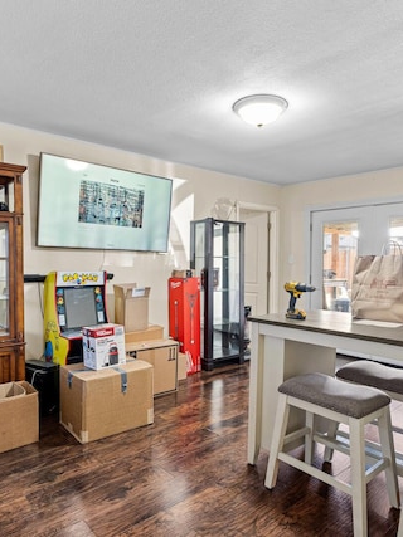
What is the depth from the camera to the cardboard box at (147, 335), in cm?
371.5
